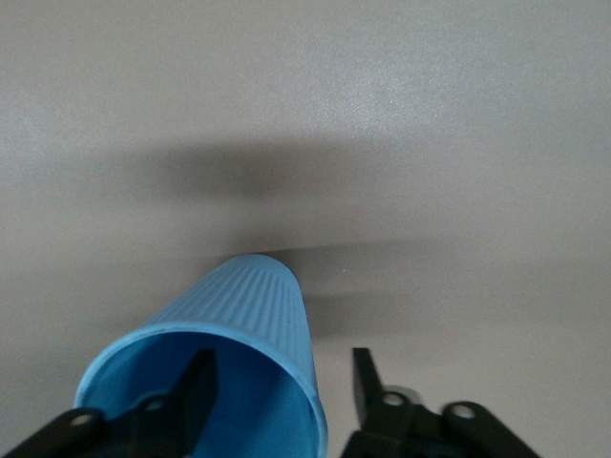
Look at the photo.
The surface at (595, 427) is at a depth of 9.5 in.
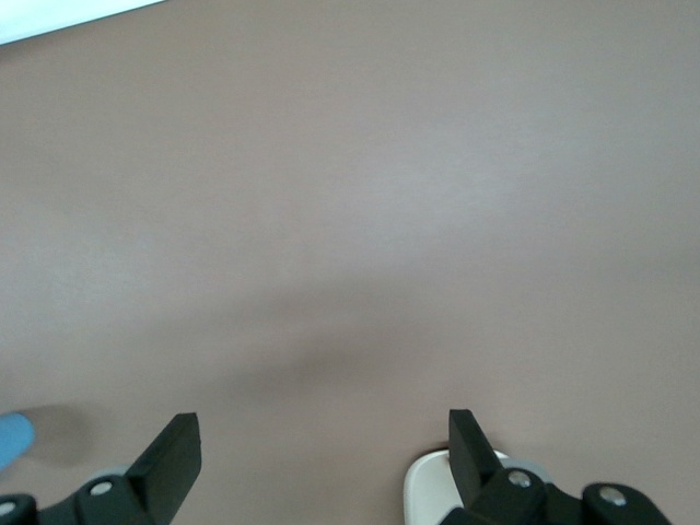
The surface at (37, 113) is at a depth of 21.1 in.
